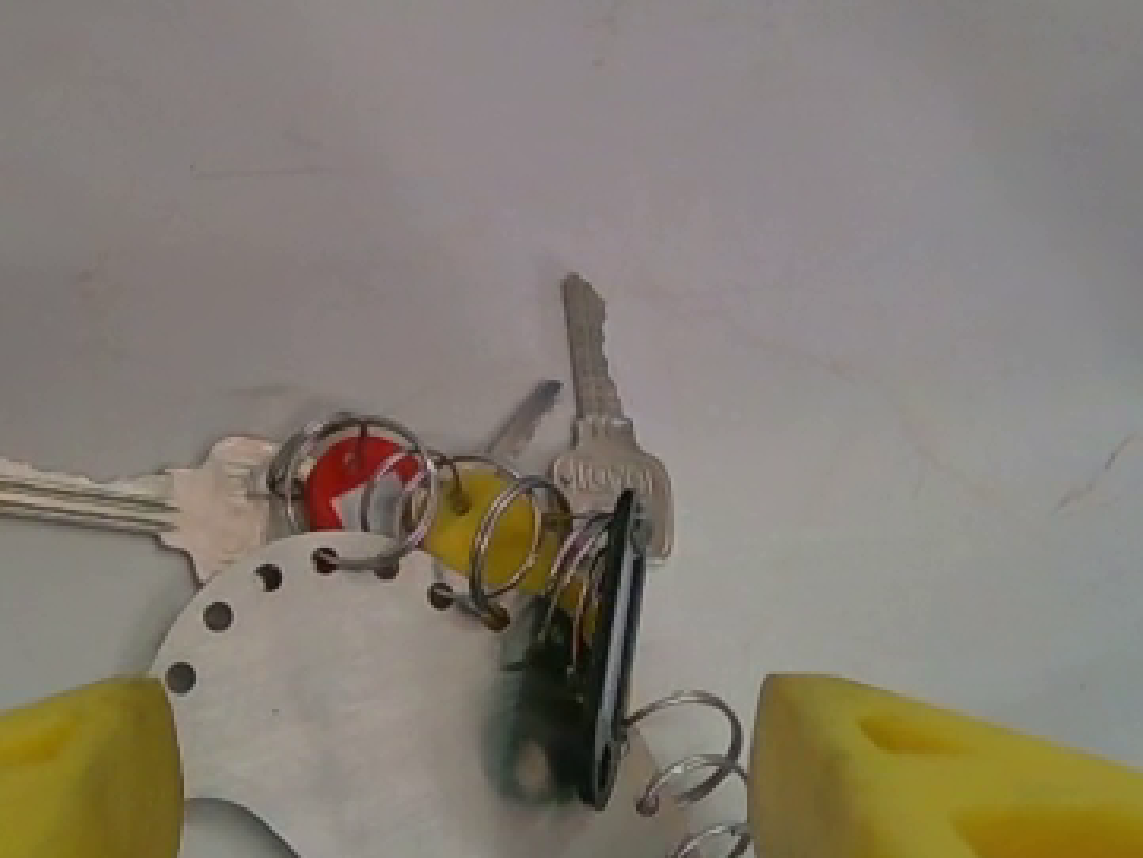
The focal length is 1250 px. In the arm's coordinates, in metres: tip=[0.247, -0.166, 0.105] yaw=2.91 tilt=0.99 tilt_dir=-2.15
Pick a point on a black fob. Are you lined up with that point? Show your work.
Black fob: pixel (618, 650)
Spot straight below the gripper: (157, 809)
Offset right in the picture ~ 0.065 m
Offset up in the picture ~ 0.022 m
Picture right, in the arm's axes = (cos(yaw), sin(yaw)) = (cos(2.91), sin(2.91)) = (-0.973, 0.230)
Picture up, in the arm's axes = (-sin(yaw), cos(yaw)) = (-0.230, -0.973)
Move = offset right * picture right + offset up * picture up = 0.065 * (-0.973, 0.230) + 0.022 * (-0.230, -0.973) = (-0.068, -0.006) m
Target = tip + move = (0.247, -0.166) + (-0.068, -0.006) = (0.179, -0.172) m
Distance to move = sqrt((-0.068)**2 + (-0.006)**2) = 0.068 m
Lined up (within 0.02 m)? 0.068 >= 0.02, so no
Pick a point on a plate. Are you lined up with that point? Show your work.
Plate: pixel (349, 755)
Spot straight below the gripper: (157, 809)
Offset right in the picture ~ 0.027 m
Offset up in the picture ~ 0.007 m
Picture right, in the arm's axes = (cos(yaw), sin(yaw)) = (cos(2.91), sin(2.91)) = (-0.973, 0.230)
Picture up, in the arm's axes = (-sin(yaw), cos(yaw)) = (-0.230, -0.973)
Move = offset right * picture right + offset up * picture up = 0.027 * (-0.973, 0.230) + 0.007 * (-0.230, -0.973) = (-0.028, -0.001) m
Target = tip + move = (0.247, -0.166) + (-0.028, -0.001) = (0.219, -0.167) m
Distance to move = sqrt((-0.028)**2 + (-0.001)**2) = 0.028 m
Lined up (within 0.02 m)? 0.028 >= 0.02, so no
